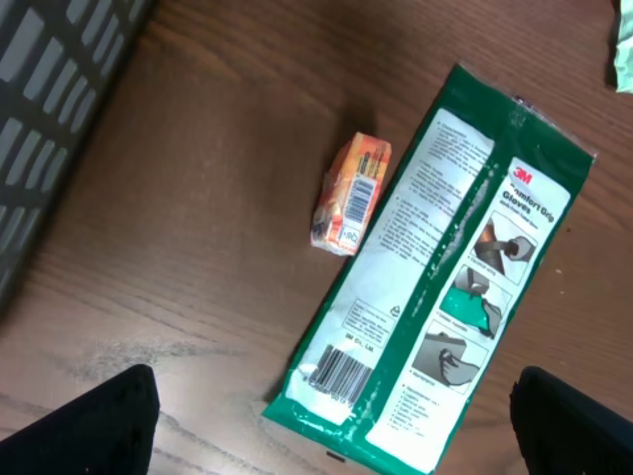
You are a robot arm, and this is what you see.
Prompt: Suppose the gripper grabbed at its current spot and missed the package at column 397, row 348; from the camera's view, was the miss to the left or right of the package?
Response: left

Prompt: If the screen darkens row by row starting at the top, which of the package or the small orange packet at column 352, row 182 goes dark first?
Response: the small orange packet

